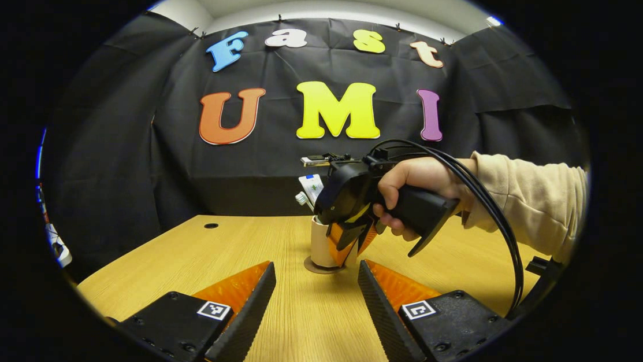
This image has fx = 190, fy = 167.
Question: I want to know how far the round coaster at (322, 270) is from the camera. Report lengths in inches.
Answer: 12.3 in

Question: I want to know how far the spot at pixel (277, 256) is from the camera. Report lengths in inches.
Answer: 14.4 in

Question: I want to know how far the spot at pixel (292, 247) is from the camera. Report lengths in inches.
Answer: 16.4 in

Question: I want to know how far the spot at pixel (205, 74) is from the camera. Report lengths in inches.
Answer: 23.9 in

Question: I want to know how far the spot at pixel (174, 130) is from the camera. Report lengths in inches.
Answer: 21.9 in

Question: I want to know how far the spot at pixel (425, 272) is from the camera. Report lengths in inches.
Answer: 10.8 in

